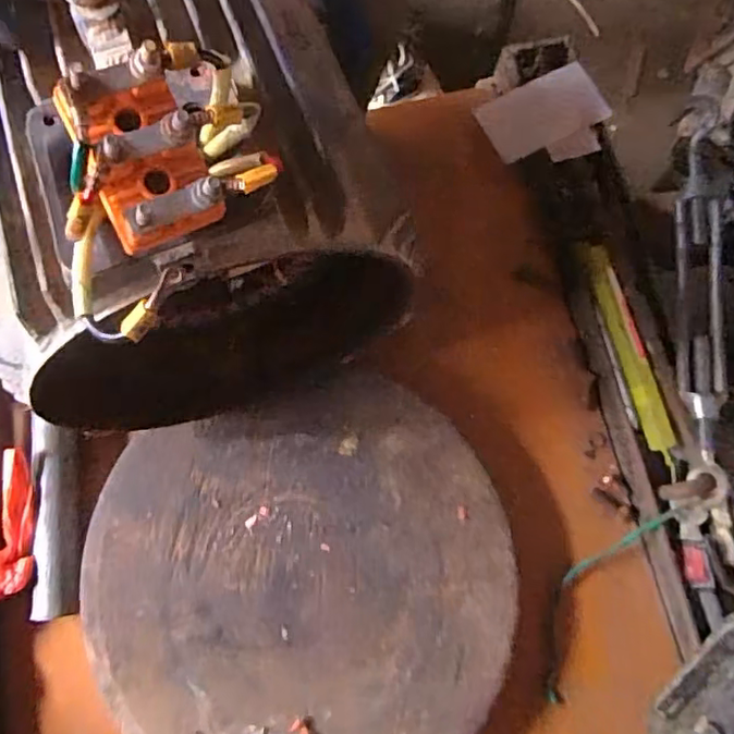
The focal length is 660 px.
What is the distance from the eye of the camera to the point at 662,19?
0.845m

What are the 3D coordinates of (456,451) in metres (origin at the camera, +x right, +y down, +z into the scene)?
(0.063, 0.059, 0.486)

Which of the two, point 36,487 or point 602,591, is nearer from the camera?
point 36,487

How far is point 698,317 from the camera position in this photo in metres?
0.523

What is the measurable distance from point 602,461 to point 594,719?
0.594 feet

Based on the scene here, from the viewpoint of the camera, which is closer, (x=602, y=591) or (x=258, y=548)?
(x=258, y=548)

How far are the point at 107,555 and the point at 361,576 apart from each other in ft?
0.588

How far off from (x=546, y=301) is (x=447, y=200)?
0.118m

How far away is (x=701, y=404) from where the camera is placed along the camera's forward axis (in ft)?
1.669

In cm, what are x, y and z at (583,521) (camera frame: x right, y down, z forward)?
(16.4, 11.6, 53.0)

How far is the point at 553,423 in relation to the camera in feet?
1.788

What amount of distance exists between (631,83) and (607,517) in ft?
1.911

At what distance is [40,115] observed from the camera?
0.889 ft

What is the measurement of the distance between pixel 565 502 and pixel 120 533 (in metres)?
0.336

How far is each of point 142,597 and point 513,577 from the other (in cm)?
25.7

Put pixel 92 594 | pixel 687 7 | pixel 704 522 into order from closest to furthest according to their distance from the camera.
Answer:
pixel 92 594 → pixel 704 522 → pixel 687 7

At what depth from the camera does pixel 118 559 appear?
1.520 ft

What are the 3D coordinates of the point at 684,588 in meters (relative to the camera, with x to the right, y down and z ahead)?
(0.223, 0.155, 0.500)

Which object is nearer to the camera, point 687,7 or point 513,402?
point 513,402

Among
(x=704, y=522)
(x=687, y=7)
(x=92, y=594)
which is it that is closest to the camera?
(x=92, y=594)

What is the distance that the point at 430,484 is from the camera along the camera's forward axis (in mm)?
480

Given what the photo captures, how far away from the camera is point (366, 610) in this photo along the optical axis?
0.466 metres

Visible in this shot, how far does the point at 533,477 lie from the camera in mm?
538
